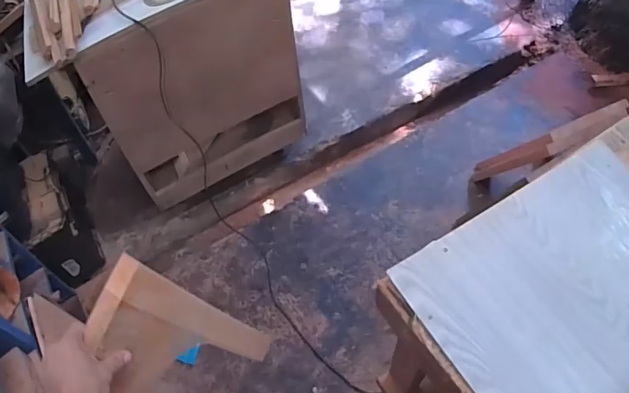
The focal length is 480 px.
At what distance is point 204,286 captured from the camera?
5.393 feet

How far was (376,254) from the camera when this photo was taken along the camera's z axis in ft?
5.257

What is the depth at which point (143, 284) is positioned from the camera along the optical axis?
0.554 m

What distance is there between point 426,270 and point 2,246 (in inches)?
46.99

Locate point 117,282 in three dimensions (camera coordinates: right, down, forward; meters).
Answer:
(-0.243, 0.103, 0.542)

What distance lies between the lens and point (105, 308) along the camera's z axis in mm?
522

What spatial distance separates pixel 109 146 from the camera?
6.551ft

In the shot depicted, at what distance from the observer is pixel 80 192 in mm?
1745

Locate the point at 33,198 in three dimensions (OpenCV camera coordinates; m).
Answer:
(-0.955, 0.015, 1.409)

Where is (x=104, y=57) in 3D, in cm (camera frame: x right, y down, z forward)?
(-55.9, -34.6, 112.1)

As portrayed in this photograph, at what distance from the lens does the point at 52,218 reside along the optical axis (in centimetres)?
137.3

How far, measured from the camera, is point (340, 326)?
5.103 feet

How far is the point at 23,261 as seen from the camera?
1260 mm
